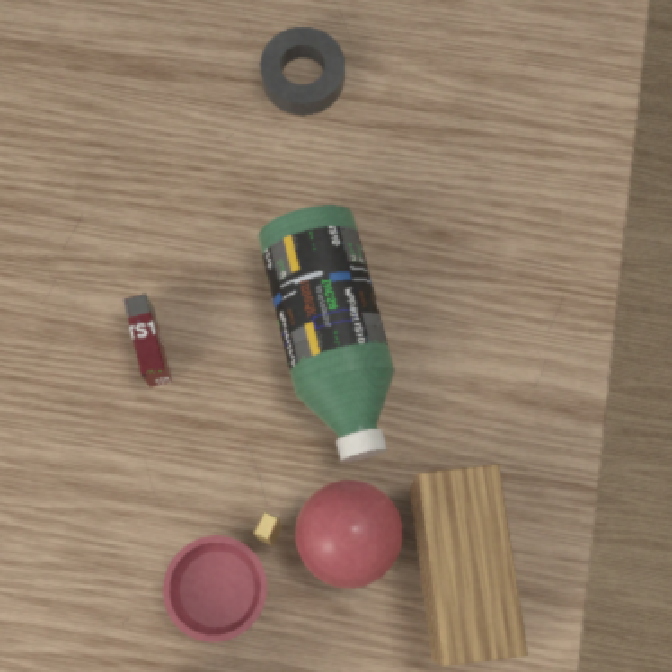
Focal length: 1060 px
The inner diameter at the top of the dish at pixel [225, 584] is 5.7 cm.
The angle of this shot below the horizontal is 75°.
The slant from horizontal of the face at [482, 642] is 0°.
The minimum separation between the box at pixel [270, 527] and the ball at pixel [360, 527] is 1.0 cm.
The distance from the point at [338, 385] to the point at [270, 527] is 9.6 cm.
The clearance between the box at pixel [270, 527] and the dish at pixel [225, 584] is 0.8 cm.
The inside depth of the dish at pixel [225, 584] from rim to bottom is 1.5 cm.
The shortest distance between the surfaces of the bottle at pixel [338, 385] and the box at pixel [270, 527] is 5.4 cm.
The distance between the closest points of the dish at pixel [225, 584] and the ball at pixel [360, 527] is 2.6 cm.
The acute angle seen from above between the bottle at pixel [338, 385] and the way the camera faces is 15°.
